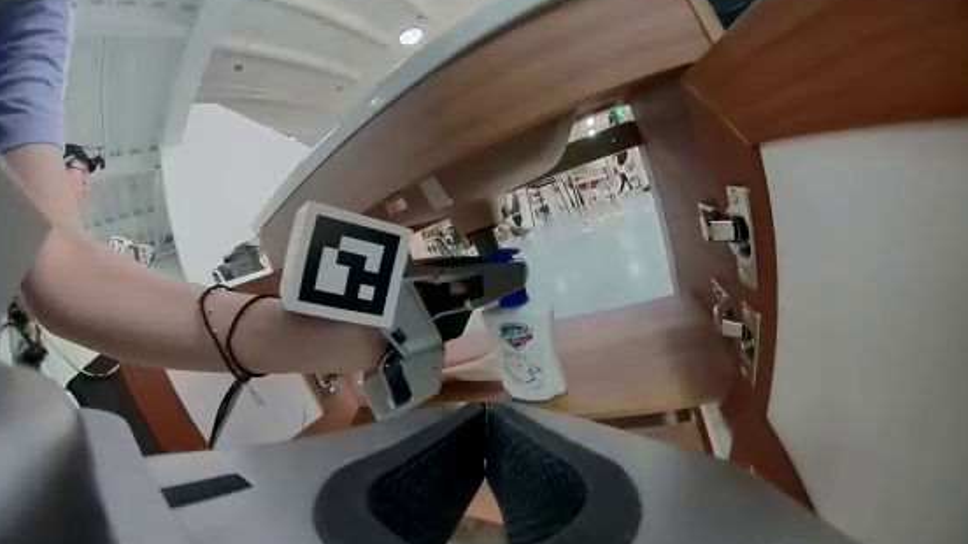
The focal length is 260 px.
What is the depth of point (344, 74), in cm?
568.6
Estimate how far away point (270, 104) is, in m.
5.244
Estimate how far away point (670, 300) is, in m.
0.354
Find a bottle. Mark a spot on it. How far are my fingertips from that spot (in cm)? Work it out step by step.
Where the fingertips would meet: at (470, 399), depth: about 10.7 cm
Bottle: at (521, 327), depth: about 24.2 cm
Ahead = object depth - fingertip depth = 24.2 - 10.7 = 13.5 cm
Right of the fingertips: about 3.9 cm
Down from the fingertips: about -0.4 cm
Distance = sqrt(ahead^2 + right^2 + down^2) = sqrt(13.5^2 + 3.9^2 + (-0.4)^2) = 14.1 cm
